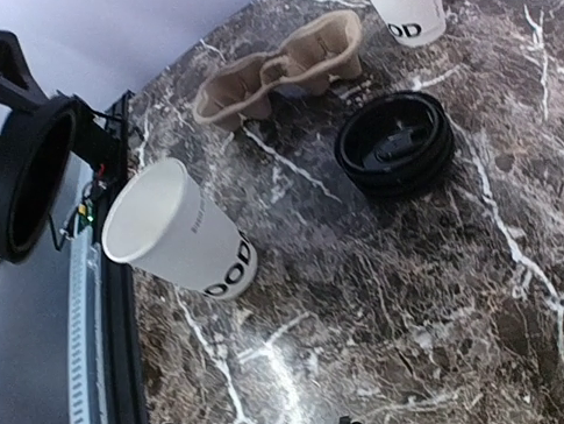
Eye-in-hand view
distance from camera to the spot at pixel column 147, row 43 in mm? A rough figure will do. Just the number. 725
Checking: how far is the spot at pixel column 111, row 221 from my camera right now in mm? A rough figure will do. Just the number. 295
checking depth order, the spot at pixel column 526, row 44 or the spot at pixel column 284, row 111 nearer the camera? spot at pixel column 526, row 44
Depth estimate for the spot at pixel column 420, row 183, please. [mm] A rough figure will do. Just the number. 264
Which lies at a shorter distance from the camera: the spot at pixel column 445, row 99 or the spot at pixel column 534, row 118? spot at pixel column 534, row 118
Estimate the true distance between the spot at pixel column 284, row 111 and the spot at pixel column 420, row 183. [mm] A rough figure will do. Just the number. 219
Give me the direct distance from the spot at pixel column 111, row 221 to the spot at pixel column 445, row 99. [mm] A rough figure will do. Just the number. 304
